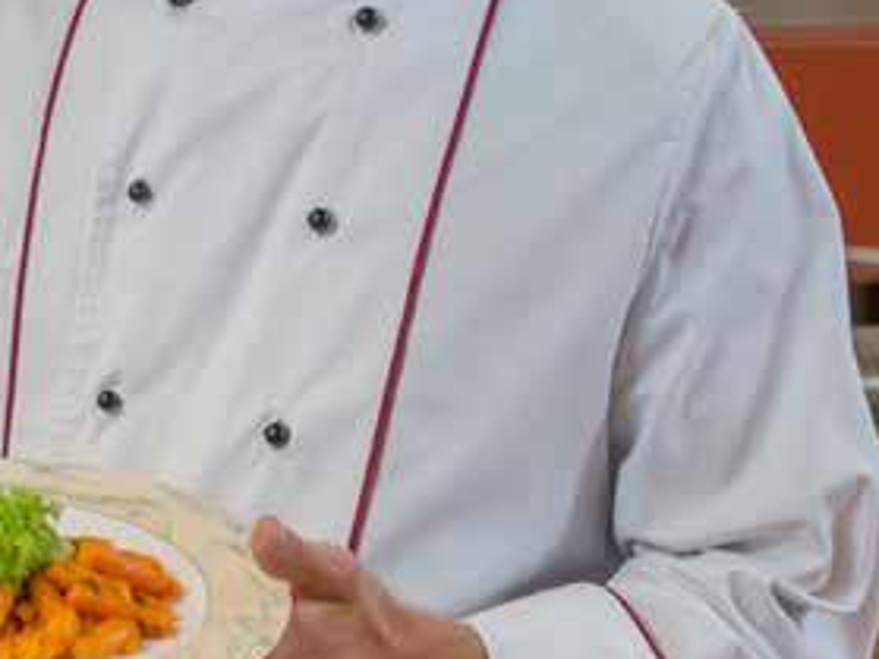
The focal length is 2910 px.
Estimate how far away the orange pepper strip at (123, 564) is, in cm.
152.1
